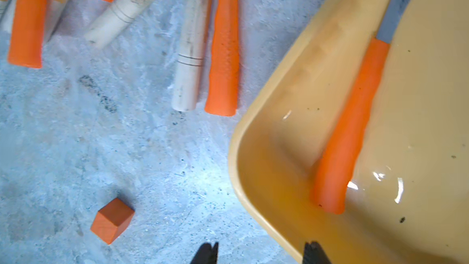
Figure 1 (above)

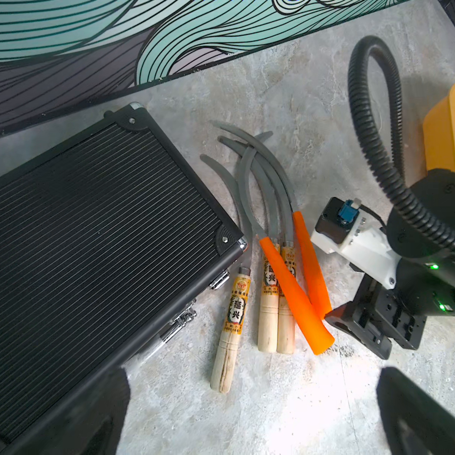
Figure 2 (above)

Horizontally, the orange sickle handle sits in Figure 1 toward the left.
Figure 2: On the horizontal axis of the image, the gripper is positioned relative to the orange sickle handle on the left.
